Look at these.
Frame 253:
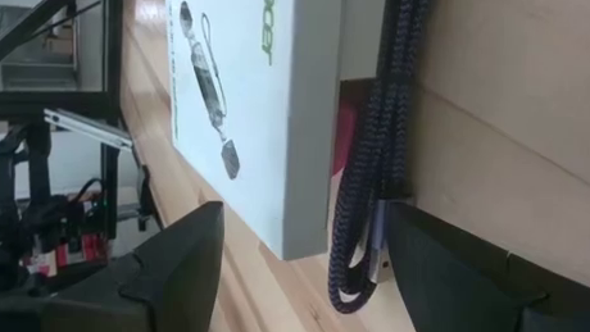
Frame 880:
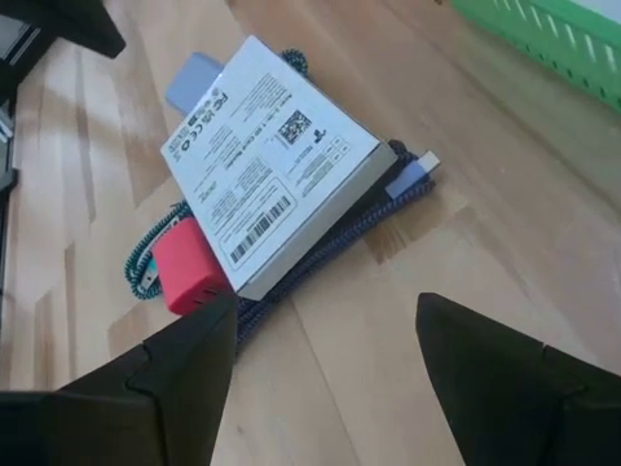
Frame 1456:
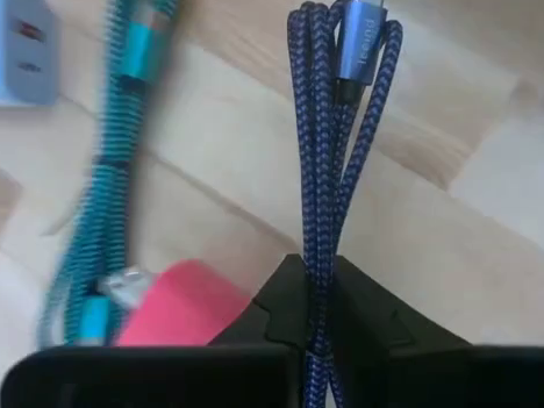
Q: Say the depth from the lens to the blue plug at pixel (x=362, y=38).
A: About 92 millimetres
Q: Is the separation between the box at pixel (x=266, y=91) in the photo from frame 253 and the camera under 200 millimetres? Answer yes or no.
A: Yes
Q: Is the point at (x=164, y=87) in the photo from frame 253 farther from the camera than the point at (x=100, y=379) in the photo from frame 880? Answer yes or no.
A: Yes
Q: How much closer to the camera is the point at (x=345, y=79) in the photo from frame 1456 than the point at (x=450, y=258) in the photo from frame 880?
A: 73 millimetres
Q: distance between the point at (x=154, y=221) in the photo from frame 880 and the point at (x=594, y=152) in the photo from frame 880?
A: About 243 millimetres
